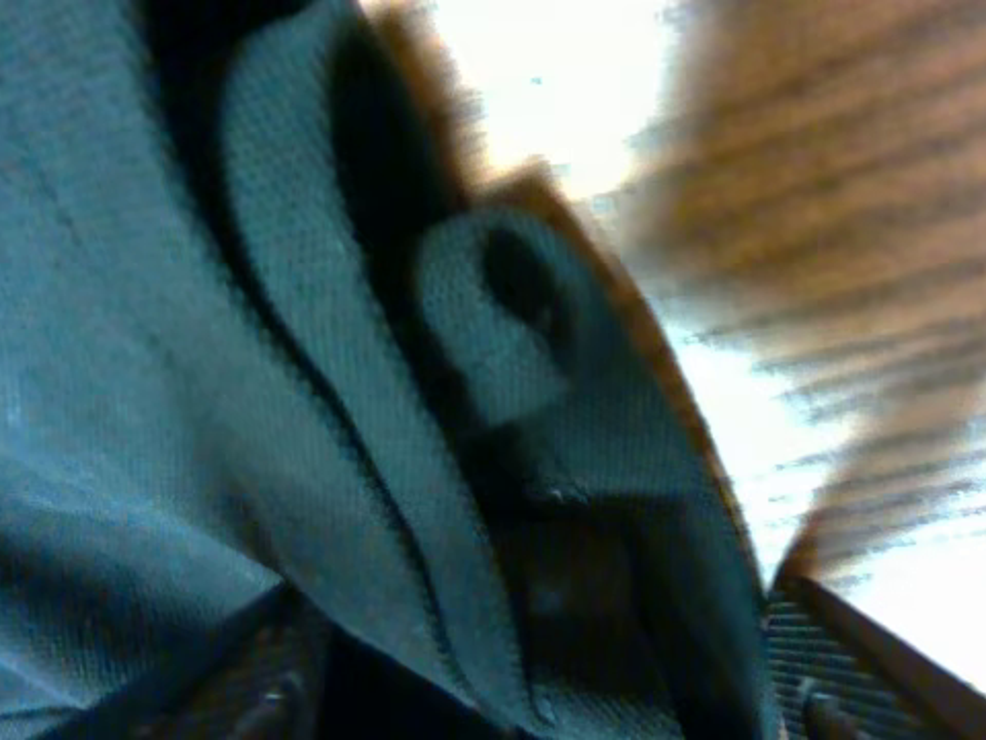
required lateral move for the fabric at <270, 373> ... Left
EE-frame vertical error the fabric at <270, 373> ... Up 4 cm
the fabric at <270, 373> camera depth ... 7 cm
